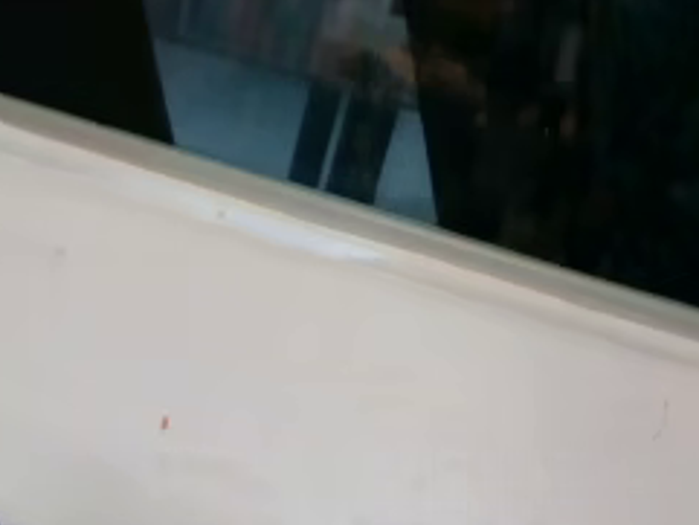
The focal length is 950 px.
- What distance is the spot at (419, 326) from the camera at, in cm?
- Approx. 68.5 cm.
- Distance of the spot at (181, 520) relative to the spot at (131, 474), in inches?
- Approx. 2.2 in.
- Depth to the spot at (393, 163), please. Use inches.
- Approx. 27.0 in.
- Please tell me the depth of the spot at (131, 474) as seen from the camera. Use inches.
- Approx. 30.9 in.
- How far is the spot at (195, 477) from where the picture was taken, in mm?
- Approx. 774 mm.
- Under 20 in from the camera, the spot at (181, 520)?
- No.
